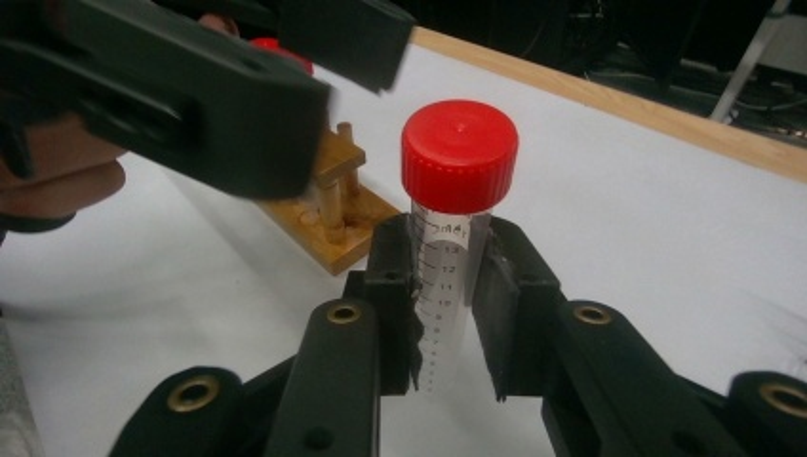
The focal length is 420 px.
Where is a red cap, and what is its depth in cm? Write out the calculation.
Location: (461, 136)
Edge pixels: (402, 157), (514, 157)
Apparent size = 514 - 402 = 112 px
Physical size: about 1.6 cm
Distance from the camera = focal length * physical size / apparent size = 420 * 1.6 / 112 = 6.0 cm
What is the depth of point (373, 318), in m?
0.070
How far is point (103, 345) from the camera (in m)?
0.248
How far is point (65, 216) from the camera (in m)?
0.140
